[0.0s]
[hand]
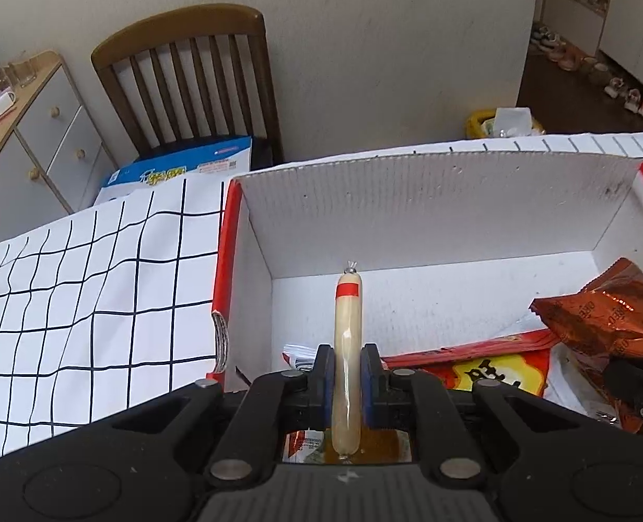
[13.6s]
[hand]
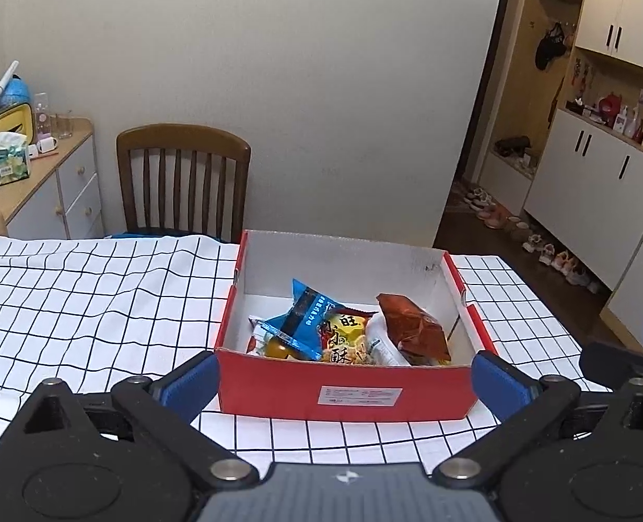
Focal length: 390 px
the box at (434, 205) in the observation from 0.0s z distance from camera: 24 cm
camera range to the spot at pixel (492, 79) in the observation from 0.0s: 103 cm
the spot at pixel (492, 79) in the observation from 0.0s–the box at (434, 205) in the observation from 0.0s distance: 106 cm
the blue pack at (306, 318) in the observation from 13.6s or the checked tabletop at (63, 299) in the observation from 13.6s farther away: the checked tabletop
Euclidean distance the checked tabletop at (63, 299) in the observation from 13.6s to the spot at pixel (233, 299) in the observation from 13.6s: 29 cm
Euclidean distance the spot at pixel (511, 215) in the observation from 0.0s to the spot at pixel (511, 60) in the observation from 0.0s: 104 cm
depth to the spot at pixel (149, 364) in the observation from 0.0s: 27 cm
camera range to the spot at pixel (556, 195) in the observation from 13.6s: 223 cm
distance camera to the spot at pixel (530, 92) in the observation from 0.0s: 173 cm
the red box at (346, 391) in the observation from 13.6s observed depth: 36 cm
